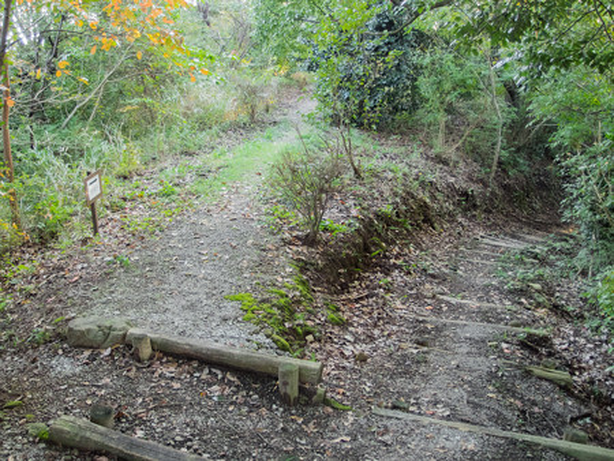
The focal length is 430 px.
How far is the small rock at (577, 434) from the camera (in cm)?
367.4
